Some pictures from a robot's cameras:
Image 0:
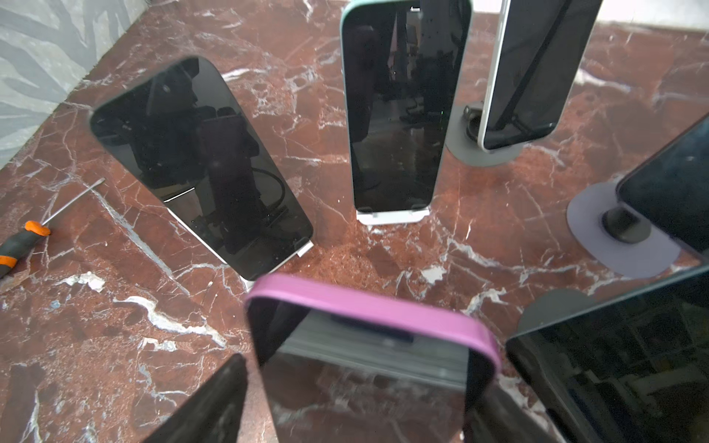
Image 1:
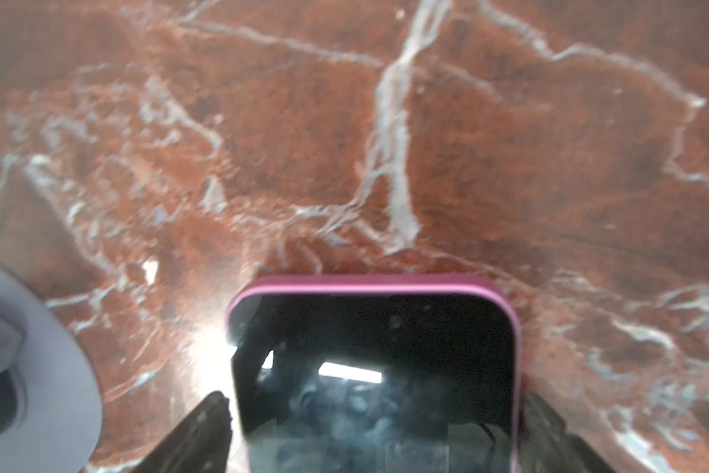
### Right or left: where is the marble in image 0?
left

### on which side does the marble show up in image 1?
right

